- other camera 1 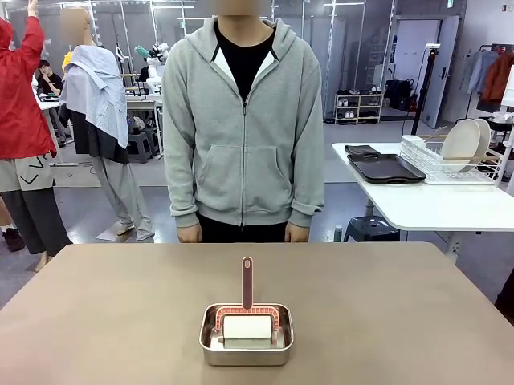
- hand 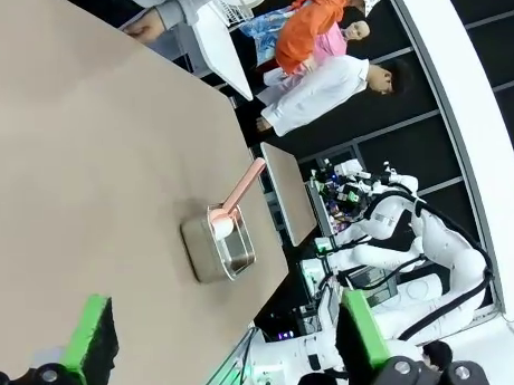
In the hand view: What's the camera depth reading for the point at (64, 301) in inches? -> approx. 13.5 inches
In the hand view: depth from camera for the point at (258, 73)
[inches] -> approx. 89.0 inches
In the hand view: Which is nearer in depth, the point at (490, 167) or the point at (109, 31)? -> the point at (109, 31)
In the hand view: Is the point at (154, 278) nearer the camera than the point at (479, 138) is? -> yes
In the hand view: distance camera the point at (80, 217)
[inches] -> approx. 16.1 inches
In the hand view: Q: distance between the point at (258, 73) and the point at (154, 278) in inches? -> approx. 75.8 inches
